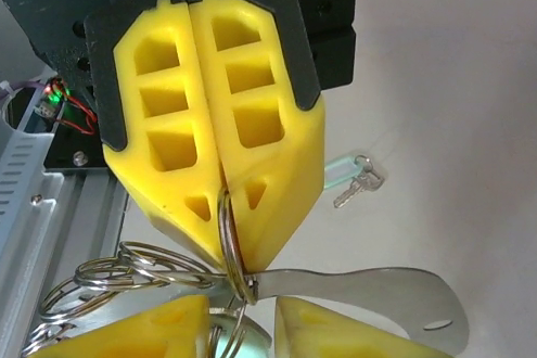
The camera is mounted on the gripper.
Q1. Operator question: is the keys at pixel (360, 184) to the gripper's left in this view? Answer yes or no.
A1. No

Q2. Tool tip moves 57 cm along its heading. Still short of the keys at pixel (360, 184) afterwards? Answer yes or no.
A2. No

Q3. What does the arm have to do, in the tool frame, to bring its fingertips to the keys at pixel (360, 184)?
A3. 10.0 cm to the right / 10.6 cm down / 24.7 cm forward

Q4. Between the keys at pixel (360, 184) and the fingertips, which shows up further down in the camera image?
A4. The fingertips

